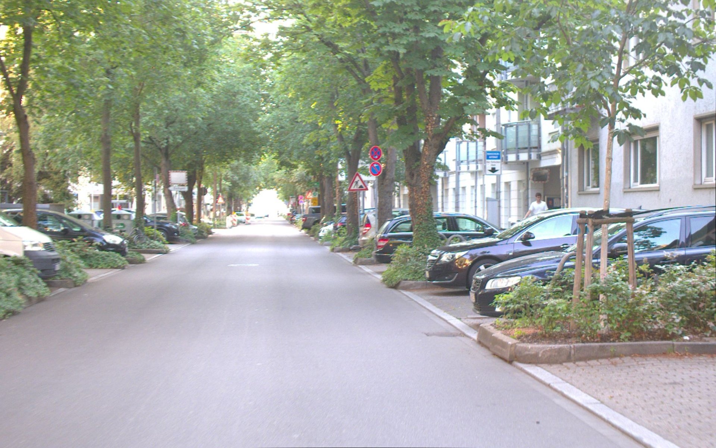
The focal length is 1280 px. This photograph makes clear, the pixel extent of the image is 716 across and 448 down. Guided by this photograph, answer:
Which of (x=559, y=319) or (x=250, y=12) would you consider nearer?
(x=559, y=319)

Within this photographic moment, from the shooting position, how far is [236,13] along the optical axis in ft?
123

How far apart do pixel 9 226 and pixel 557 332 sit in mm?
13748

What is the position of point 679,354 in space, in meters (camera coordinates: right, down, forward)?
(3.21, 1.33, 12.69)

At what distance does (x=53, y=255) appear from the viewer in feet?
79.5

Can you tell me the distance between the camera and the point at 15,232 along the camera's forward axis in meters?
24.0

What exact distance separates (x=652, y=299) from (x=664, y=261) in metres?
3.07

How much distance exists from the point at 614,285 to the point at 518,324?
2.04m

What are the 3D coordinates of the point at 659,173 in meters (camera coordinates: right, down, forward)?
(8.18, -1.23, 34.41)

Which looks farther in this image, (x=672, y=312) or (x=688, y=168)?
(x=688, y=168)

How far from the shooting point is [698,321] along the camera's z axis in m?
13.8

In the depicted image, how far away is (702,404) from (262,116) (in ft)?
203

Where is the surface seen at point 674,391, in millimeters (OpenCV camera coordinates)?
(2742, 1466, 10973)

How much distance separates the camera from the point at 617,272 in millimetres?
14595

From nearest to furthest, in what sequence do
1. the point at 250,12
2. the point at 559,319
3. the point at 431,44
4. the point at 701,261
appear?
the point at 559,319, the point at 701,261, the point at 431,44, the point at 250,12

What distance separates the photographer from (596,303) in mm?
15135

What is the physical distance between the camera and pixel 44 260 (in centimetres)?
2399

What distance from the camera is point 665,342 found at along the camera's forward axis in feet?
42.8

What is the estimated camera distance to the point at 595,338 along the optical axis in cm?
1306

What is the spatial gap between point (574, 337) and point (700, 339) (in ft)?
4.22

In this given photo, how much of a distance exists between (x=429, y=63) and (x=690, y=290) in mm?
12097

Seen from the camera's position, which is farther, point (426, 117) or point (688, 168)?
point (688, 168)

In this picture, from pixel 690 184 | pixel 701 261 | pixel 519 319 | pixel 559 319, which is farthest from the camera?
pixel 690 184
